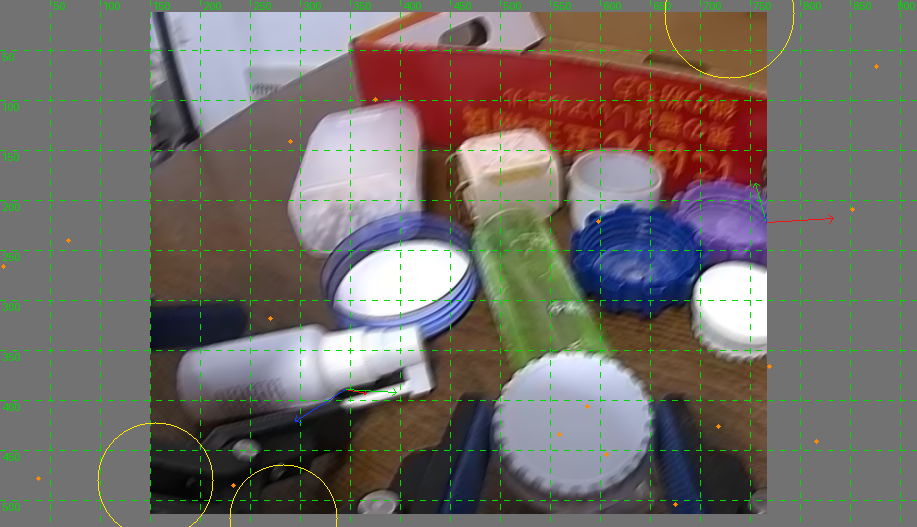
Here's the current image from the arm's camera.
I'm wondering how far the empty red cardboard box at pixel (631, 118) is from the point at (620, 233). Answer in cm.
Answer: About 6.5 cm
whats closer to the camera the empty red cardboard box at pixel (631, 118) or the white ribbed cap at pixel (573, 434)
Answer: The white ribbed cap
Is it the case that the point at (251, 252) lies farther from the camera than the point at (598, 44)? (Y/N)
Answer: N
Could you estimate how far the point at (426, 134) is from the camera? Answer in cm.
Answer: About 31.9 cm
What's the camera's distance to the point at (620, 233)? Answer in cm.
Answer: About 20.7 cm
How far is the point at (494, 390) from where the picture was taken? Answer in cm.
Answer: About 17.7 cm
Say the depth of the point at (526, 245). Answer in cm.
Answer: About 19.3 cm
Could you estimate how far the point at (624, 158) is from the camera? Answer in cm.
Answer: About 24.1 cm
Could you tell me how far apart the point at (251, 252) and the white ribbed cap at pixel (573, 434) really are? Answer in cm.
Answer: About 21.9 cm
